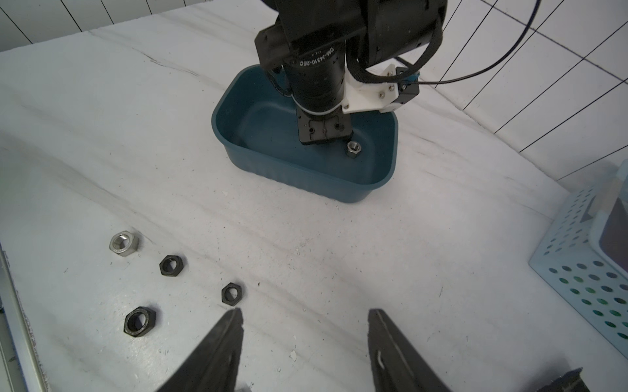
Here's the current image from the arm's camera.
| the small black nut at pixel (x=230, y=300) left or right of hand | left |
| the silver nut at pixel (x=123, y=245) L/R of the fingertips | left |
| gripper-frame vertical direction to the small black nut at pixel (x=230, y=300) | down |
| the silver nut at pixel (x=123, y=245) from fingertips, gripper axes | left: 8.5 inches, down: 3.0 inches, forward: 5.6 inches |
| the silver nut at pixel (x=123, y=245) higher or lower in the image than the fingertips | higher |
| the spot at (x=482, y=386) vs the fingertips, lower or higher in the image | lower |
